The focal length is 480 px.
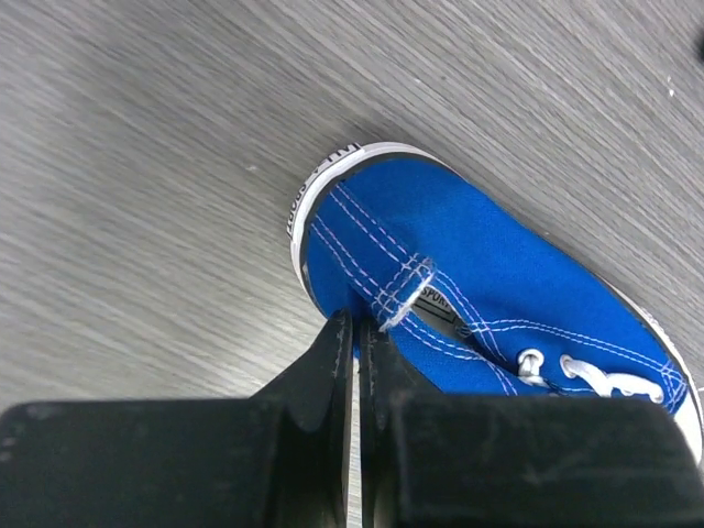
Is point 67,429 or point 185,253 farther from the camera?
point 185,253

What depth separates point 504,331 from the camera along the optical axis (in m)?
0.177

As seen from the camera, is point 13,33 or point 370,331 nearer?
point 370,331

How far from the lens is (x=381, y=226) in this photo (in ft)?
0.524

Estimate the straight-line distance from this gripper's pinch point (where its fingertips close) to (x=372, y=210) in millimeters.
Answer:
40

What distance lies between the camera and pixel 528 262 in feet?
0.610

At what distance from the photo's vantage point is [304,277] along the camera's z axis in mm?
171

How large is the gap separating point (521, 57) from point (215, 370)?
18.0 centimetres

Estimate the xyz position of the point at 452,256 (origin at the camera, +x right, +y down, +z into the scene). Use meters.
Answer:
(0.037, -0.003, 0.173)

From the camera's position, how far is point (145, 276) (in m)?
0.183

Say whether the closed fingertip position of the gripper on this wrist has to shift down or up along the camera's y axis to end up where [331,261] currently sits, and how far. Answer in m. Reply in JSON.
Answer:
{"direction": "up", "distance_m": 0.020}

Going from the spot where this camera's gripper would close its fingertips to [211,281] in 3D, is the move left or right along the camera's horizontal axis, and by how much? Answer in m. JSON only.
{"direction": "left", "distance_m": 0.056}

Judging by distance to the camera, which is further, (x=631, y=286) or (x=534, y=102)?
(x=631, y=286)

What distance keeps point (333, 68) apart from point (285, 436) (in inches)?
6.34

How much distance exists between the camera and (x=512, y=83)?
0.191 metres

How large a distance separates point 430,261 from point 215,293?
0.293 ft

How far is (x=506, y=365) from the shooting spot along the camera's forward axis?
0.580 ft

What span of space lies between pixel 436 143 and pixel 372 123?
2.8 centimetres

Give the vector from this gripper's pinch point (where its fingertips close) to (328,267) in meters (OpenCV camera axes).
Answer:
(-0.008, -0.018, 0.006)

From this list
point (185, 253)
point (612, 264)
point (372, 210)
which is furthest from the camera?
point (612, 264)

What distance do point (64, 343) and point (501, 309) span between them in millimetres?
168

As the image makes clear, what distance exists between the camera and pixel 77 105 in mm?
161

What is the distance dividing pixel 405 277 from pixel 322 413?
0.081 meters

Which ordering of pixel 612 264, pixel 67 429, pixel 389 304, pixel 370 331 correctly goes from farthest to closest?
pixel 612 264
pixel 389 304
pixel 370 331
pixel 67 429

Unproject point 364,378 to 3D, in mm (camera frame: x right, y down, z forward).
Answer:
(2, 22, 90)

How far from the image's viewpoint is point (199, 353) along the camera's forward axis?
198 mm

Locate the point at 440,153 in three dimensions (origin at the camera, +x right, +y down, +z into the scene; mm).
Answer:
(36, -45, 194)
